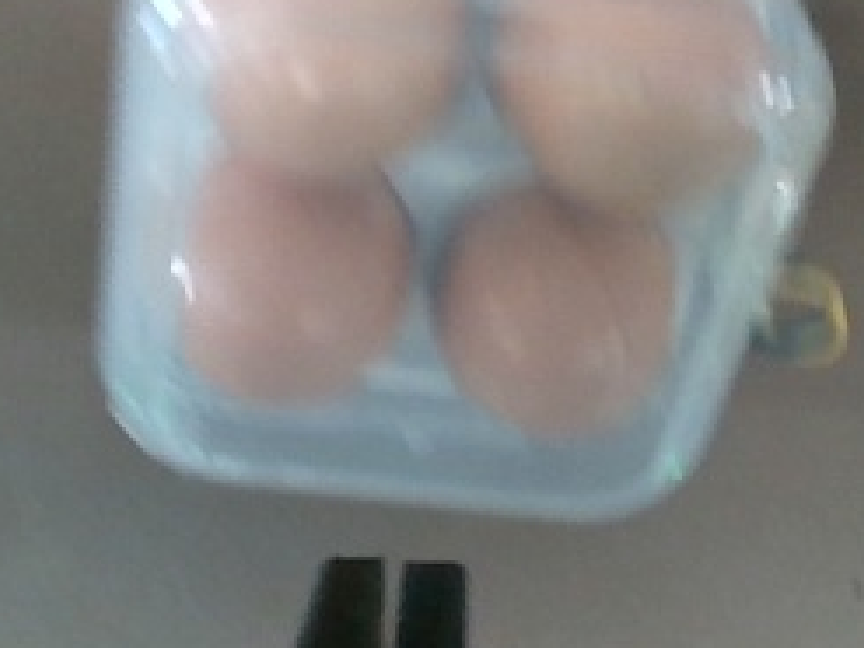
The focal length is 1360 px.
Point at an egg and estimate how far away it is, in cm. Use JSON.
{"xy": [554, 309], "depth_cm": 21.6}
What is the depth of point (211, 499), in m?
0.295
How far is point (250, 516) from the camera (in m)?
0.298
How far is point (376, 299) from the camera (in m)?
0.216
